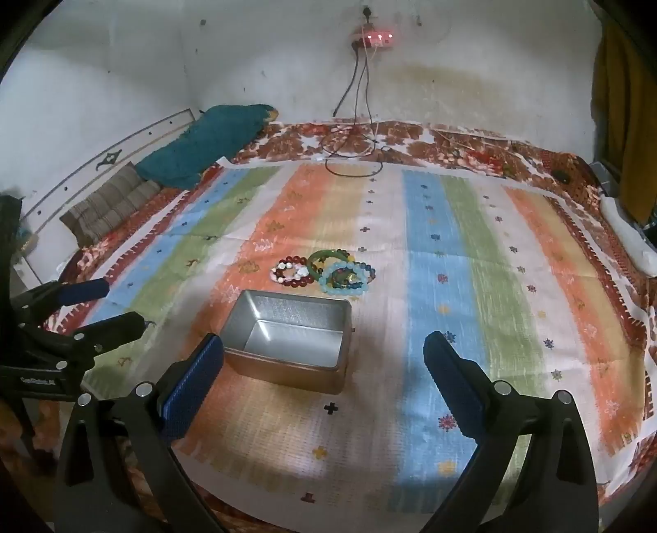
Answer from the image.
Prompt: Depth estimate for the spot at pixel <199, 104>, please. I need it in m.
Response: 1.04 metres.

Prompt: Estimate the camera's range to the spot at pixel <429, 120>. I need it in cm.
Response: 88 centimetres.

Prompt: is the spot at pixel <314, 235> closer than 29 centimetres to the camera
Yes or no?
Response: No.

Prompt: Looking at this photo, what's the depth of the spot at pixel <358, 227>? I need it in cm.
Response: 50 centimetres.

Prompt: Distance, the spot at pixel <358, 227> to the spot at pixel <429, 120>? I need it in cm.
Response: 76 centimetres.

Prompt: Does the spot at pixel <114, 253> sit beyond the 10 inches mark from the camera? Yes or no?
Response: Yes.

